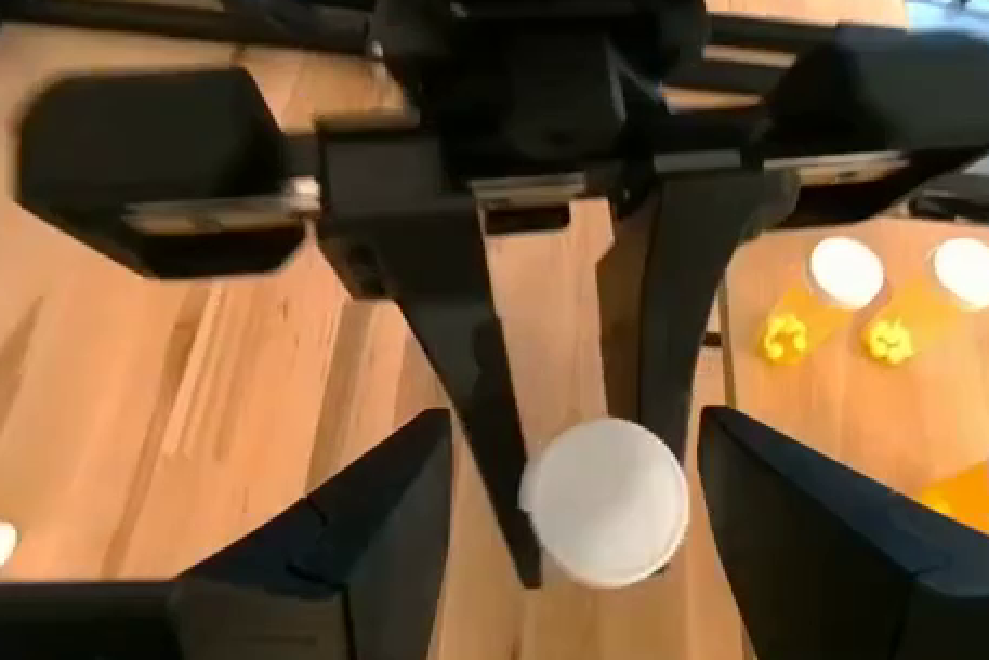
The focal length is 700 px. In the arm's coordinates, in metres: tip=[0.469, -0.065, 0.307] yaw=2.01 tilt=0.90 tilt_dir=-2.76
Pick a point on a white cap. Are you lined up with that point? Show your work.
White cap: pixel (604, 487)
Where the gripper would land, going straight down: (576, 462)
Gap right in the picture ≈ 0.006 m
Gap up in the picture ≈ -0.004 m
Picture right, in the arm's axes = (cos(yaw), sin(yaw)) = (cos(2.01), sin(2.01)) = (-0.425, 0.905)
Picture up, in the arm's axes = (-sin(yaw), cos(yaw)) = (-0.905, -0.425)
Move = gap right × picture right + gap up × picture up = 0.006 × (-0.425, 0.905) + (-0.004) × (-0.905, -0.425) = (0.001, 0.007) m
Target = tip + move = (0.469, -0.065) + (0.001, 0.007) = (0.470, -0.058) m
Distance to move = √(0.001² + 0.007²) = 0.007 m
Lined up (within 0.02 m)? 0.007 < 0.02, so yes
